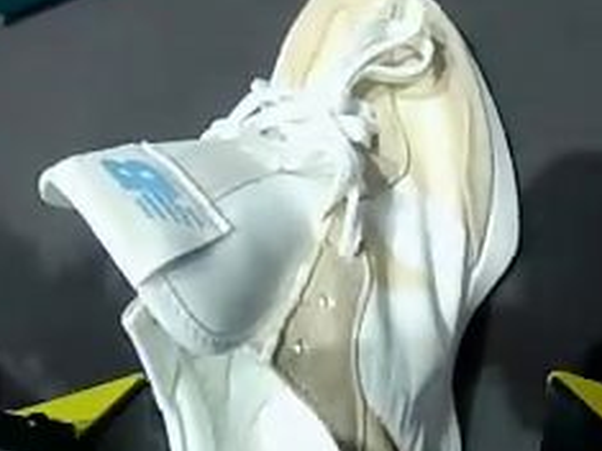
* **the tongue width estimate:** 0.06 m
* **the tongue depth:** 0.13 m
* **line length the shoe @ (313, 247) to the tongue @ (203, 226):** 0.04 m
